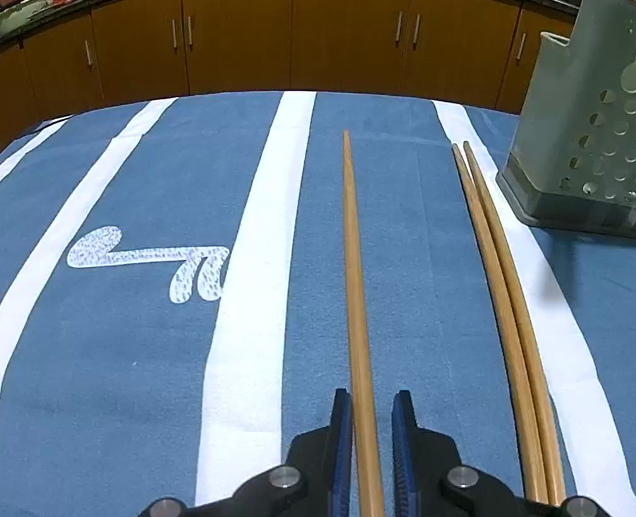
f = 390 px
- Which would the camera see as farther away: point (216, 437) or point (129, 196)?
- Point (129, 196)
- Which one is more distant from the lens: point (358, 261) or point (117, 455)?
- Point (358, 261)
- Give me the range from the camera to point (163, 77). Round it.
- About 1.28 metres
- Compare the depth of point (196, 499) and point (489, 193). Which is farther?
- Point (489, 193)
